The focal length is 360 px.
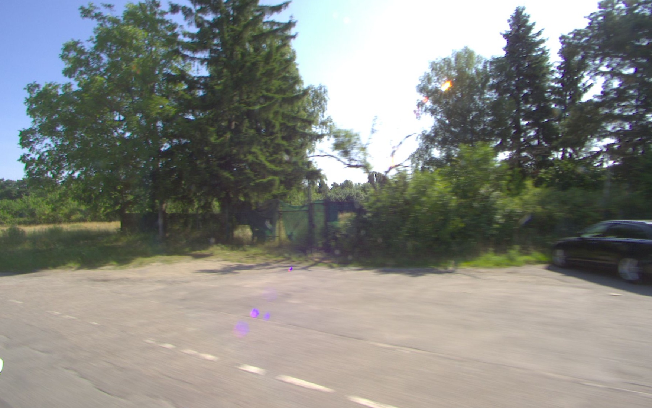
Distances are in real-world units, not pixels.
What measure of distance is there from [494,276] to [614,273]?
374 cm

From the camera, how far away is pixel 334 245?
1430cm

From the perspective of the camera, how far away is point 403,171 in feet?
46.0

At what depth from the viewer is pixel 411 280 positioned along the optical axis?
31.2 ft

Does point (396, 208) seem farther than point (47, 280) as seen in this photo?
Yes

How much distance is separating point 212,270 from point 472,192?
9526 mm

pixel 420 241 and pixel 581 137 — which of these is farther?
pixel 581 137

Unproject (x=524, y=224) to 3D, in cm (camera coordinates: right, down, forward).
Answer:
(753, 76, 1387)

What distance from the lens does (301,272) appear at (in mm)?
10846

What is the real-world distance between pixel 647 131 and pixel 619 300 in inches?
839

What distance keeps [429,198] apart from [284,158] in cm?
781

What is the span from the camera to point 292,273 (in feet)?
35.0

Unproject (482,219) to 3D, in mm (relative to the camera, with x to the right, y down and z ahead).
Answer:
(5692, 565, 13236)

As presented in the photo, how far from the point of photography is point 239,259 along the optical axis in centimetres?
1301

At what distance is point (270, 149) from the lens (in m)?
20.7

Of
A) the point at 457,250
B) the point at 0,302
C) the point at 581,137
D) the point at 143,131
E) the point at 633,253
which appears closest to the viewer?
the point at 0,302

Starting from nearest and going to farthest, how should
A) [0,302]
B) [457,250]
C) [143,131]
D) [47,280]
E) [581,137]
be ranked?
[0,302] → [47,280] → [457,250] → [143,131] → [581,137]

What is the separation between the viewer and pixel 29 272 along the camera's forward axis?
11.5 metres

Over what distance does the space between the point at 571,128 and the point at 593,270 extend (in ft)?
62.9

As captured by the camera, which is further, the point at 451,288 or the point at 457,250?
the point at 457,250

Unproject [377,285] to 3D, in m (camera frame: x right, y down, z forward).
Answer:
(1.25, 1.91, 8.84)

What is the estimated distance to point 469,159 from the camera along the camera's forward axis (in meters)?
13.3

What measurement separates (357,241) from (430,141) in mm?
23801
